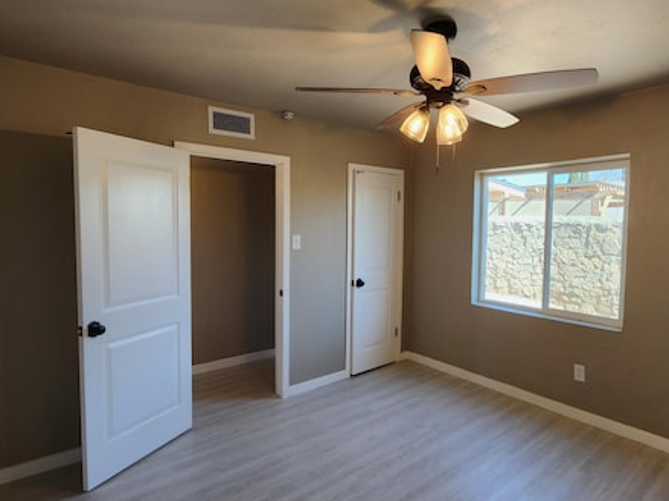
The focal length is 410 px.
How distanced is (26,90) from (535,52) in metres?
2.82

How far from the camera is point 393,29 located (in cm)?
189

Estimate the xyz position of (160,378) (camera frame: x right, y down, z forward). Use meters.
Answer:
(-1.11, 0.84, 2.88)

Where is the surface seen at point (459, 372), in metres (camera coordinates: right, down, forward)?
(1.23, 1.19, 3.88)

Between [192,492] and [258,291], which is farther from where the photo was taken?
[258,291]

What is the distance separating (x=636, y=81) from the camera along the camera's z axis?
7.78ft

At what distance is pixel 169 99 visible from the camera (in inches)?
119

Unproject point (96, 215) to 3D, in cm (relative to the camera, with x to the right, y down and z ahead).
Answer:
(-128, -19, 246)

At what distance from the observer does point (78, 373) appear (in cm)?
278

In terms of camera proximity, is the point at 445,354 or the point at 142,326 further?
the point at 445,354

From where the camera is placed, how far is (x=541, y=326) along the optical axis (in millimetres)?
3165

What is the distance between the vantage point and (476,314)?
3.70 metres

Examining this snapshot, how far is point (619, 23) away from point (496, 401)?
2.81 metres

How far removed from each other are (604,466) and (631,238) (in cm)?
150

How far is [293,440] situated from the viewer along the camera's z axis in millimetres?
2872

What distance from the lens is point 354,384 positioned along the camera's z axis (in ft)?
12.5

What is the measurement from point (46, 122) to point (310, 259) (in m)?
1.98

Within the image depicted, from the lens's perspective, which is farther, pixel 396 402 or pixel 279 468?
pixel 396 402

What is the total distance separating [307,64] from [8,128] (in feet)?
5.54

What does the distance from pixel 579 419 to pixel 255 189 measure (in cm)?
371

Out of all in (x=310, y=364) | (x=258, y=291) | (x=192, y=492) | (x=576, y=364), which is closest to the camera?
(x=192, y=492)

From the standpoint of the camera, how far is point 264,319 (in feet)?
15.5

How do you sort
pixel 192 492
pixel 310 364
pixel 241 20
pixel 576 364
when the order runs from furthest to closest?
pixel 310 364, pixel 576 364, pixel 192 492, pixel 241 20
